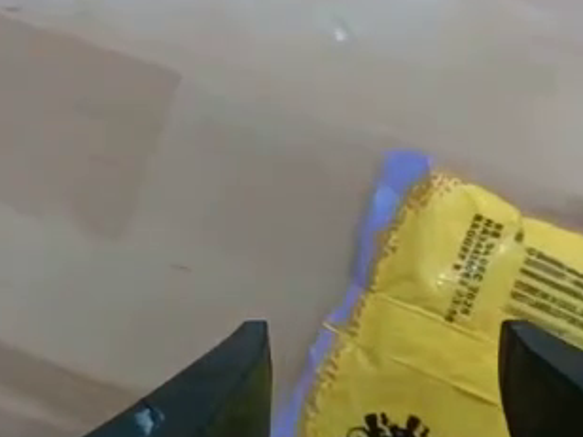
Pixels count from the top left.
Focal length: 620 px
how far is the point at (12, 173) from the point at (165, 80) in real life
A. 0.095 metres
B. 0.043 metres
B.
What's the range from the camera to the point at (434, 400)?
A. 0.186 metres
B. 0.086 metres
C. 0.273 metres
D. 0.126 metres
D.
whether the point at (483, 311) is farther from the viewer than the point at (120, 182)
A. Yes
B. No
B.
Tell me the distance from the viewpoint to the point at (12, 173).
A. 0.155 metres
B. 0.298 metres
A.
depth of the point at (163, 84)
A. 0.109 metres
B. 0.328 metres
C. 0.227 metres
D. 0.157 metres
D.
